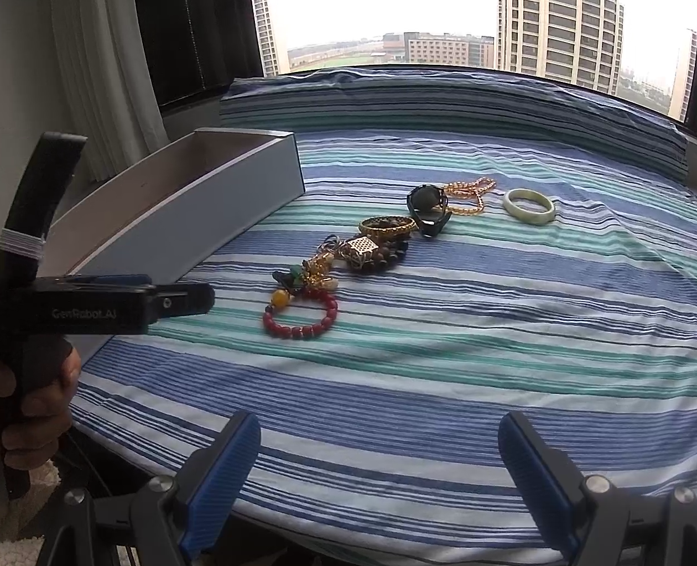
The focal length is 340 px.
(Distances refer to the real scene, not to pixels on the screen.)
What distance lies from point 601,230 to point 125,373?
0.617 metres

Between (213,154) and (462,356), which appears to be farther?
(213,154)

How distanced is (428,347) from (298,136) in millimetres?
648

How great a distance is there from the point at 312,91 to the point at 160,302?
738mm

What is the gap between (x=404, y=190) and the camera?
0.485m

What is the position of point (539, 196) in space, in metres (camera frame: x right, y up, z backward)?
(0.276, 0.135, -0.434)

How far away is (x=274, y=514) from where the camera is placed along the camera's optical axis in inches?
7.54

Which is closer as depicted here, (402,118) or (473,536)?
(473,536)

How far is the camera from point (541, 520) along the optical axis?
6.4cm

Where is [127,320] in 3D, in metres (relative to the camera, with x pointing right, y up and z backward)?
(-0.106, -0.015, -0.137)

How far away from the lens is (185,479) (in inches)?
2.90

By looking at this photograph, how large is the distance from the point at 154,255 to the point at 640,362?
0.537 metres

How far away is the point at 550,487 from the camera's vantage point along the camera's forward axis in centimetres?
6.4

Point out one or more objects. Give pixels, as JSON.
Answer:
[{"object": "red bracelet", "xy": [302, 312]}]

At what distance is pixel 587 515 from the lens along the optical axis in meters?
0.051

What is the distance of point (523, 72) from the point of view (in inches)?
26.78

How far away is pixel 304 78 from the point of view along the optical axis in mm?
738

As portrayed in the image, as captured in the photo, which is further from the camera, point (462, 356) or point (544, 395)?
point (462, 356)
